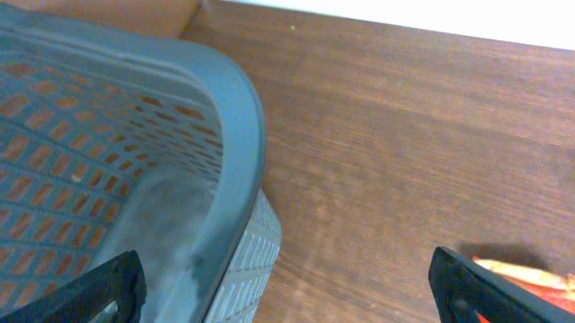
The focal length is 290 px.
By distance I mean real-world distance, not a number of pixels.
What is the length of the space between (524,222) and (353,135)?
0.230m

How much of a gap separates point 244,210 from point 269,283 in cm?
30.0

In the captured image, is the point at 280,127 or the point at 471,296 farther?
the point at 280,127

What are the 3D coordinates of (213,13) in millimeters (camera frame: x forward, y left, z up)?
(576, 150, 297)

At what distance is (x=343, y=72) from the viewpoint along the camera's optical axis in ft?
1.521

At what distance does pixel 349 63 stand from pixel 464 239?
0.301 m

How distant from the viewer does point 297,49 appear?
1.637 ft

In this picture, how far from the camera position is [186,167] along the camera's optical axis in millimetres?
380

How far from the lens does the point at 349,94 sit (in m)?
0.448

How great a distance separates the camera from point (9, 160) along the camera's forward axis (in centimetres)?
26.6

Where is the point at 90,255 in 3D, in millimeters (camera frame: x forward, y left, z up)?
(371, 255, -119)

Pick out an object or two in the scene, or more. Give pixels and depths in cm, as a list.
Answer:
- grey perforated plastic basket [135, 179]: 40.3 cm

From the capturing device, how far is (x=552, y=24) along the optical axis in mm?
384

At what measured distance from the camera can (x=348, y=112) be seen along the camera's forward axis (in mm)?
437

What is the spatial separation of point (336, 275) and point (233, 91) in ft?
0.997

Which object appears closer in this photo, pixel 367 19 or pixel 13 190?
pixel 13 190

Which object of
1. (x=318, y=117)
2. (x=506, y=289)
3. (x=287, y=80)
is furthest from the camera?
(x=287, y=80)

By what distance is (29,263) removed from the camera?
0.307 meters
